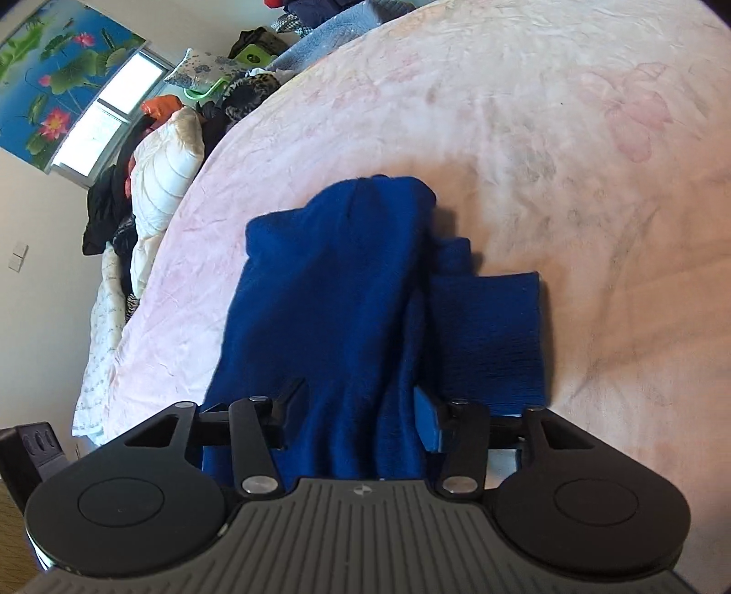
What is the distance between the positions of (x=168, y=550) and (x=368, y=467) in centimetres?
11.5

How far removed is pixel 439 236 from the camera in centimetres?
18.5

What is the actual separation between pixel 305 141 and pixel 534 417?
1.303ft

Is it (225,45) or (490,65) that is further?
(225,45)

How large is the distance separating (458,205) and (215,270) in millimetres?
321

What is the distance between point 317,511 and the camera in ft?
0.166

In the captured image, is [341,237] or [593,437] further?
[341,237]

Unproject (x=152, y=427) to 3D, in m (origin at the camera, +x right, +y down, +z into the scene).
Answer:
(-0.056, 0.033, 0.074)

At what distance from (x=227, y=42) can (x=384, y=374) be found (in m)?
3.075

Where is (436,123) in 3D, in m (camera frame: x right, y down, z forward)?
(0.060, -0.148, 0.245)

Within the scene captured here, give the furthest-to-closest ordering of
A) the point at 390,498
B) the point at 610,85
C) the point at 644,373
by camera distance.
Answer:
the point at 610,85
the point at 644,373
the point at 390,498

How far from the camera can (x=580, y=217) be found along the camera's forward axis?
5.81 inches

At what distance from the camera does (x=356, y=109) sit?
0.335m

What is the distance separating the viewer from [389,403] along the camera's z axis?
0.157 meters

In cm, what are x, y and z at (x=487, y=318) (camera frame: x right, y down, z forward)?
(5.8, 0.7, 15.1)

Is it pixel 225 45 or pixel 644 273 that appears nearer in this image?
pixel 644 273

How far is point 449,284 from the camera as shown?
16.8 cm

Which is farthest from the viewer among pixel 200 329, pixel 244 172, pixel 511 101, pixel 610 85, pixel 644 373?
pixel 244 172

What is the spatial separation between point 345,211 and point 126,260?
3.375ft

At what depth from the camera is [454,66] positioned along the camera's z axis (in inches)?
10.22

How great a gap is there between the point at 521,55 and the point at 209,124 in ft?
2.618

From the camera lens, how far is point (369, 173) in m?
0.274

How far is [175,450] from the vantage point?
63mm
